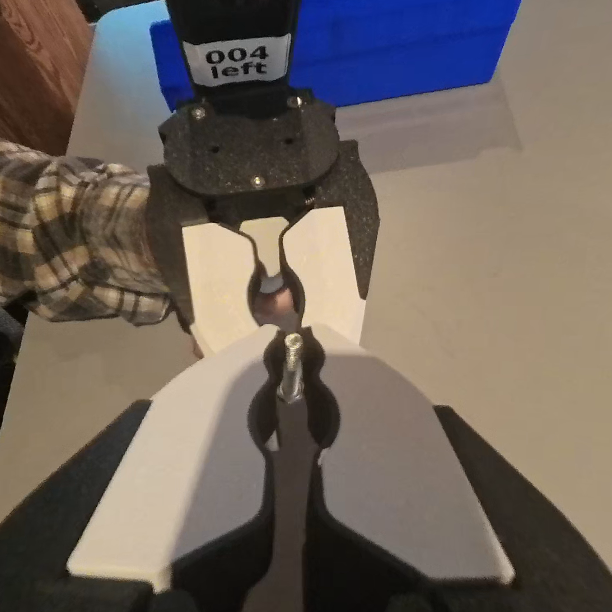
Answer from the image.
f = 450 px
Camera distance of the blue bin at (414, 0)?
I'd estimate 0.360 m.

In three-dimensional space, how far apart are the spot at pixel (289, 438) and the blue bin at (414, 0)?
About 0.324 m, straight-line.

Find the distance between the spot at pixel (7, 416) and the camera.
Approximately 0.320 m.

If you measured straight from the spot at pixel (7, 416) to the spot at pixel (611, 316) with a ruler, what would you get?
The distance is about 0.429 m.

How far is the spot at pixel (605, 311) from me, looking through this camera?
Looks like 0.306 m.

